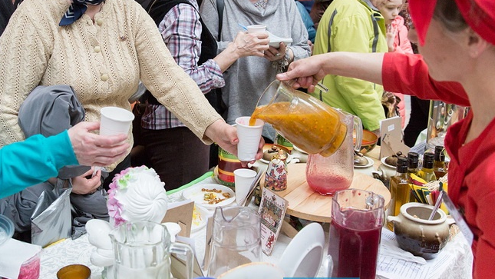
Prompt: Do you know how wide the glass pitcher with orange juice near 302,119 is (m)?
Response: About 0.12 metres.

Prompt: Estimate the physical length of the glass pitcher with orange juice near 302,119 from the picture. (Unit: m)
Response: About 0.24 metres.

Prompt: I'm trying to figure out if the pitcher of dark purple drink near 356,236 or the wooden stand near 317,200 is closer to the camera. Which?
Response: The pitcher of dark purple drink.

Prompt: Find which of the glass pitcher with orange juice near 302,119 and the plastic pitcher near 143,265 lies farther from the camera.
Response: The glass pitcher with orange juice.

